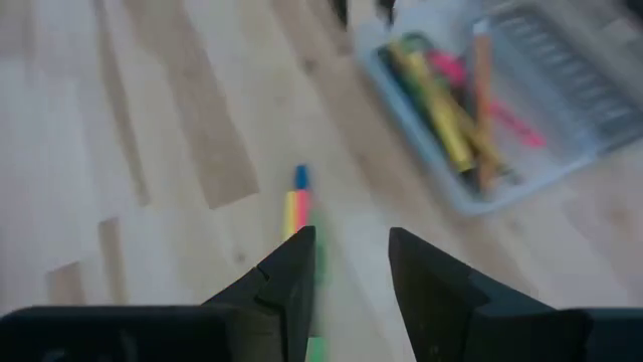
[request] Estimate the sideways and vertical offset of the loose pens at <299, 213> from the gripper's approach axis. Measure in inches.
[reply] Move the gripper 1.1 in to the left and 2.6 in down.
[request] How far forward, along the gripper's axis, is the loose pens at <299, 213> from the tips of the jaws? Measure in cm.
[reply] About 15.1 cm, forward only.
